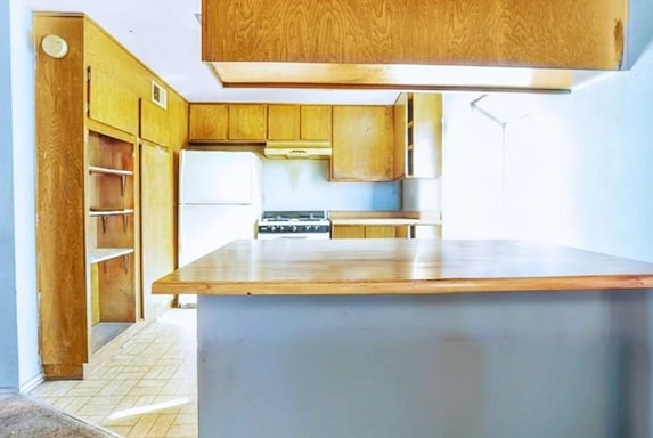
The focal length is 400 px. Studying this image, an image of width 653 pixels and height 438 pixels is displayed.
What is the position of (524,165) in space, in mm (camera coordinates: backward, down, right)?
(-2128, -280, 1044)

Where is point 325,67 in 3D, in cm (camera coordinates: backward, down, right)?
(-135, -51, 0)

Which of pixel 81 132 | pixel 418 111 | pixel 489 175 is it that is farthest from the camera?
pixel 418 111

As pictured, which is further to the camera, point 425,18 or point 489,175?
point 489,175

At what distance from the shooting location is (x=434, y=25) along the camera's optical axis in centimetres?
132

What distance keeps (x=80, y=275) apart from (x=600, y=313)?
261cm

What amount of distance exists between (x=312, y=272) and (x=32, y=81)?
86.9 inches

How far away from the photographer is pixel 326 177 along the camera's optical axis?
4.65 metres

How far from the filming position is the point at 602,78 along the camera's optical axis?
4.76 ft

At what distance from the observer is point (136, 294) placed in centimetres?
318

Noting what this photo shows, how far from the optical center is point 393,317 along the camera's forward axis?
1365mm

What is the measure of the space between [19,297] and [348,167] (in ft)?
10.1

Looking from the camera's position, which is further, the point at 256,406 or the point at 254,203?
the point at 254,203

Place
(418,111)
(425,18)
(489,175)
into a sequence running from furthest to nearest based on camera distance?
1. (418,111)
2. (489,175)
3. (425,18)

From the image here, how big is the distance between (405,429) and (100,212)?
226 cm

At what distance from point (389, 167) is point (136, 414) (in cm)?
327

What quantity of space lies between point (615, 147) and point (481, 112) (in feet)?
4.96

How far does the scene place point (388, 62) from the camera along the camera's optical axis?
4.32 ft

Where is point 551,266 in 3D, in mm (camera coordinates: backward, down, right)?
(-1243, 145, 688)

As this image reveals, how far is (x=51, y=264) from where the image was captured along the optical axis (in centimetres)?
234

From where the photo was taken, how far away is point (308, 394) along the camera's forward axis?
1.35m

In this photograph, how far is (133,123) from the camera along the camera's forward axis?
3039 mm

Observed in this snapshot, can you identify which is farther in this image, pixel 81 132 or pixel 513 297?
pixel 81 132
